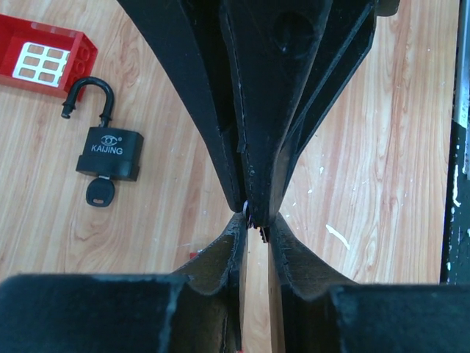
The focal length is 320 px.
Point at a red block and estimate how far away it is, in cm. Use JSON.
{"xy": [34, 56], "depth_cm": 34.5}
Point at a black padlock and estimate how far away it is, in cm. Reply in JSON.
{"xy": [108, 161], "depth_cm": 30.5}
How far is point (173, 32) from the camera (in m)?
0.068
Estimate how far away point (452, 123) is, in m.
0.355
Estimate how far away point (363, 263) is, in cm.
32.6
